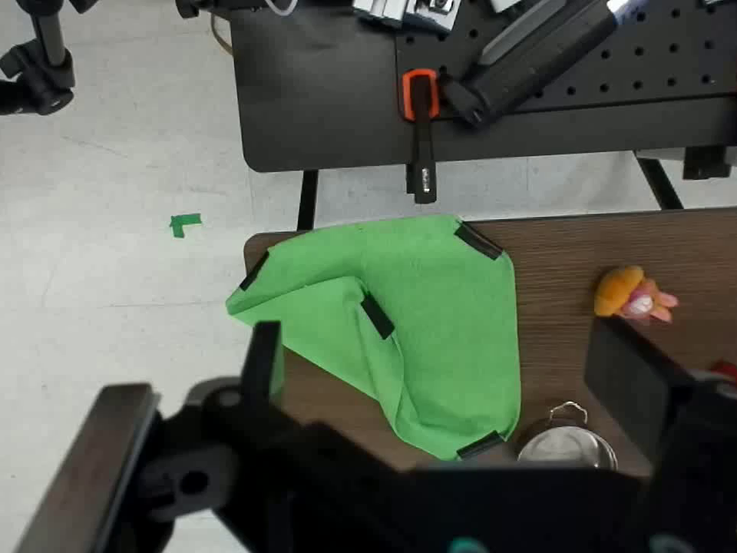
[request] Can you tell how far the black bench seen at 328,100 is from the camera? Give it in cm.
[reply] I'd estimate 48.7 centimeters.
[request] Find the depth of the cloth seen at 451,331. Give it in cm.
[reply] Maybe 57.3 centimeters.
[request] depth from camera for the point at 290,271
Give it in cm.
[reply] About 57.4 centimeters from the camera.
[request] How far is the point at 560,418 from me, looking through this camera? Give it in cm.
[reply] Its depth is about 58.8 centimeters.
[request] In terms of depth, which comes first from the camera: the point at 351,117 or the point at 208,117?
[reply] The point at 351,117 is closest.
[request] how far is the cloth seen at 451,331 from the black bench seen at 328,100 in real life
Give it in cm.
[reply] It's about 25.4 centimeters.
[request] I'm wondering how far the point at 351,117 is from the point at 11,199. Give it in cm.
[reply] 120.2 centimeters or so.
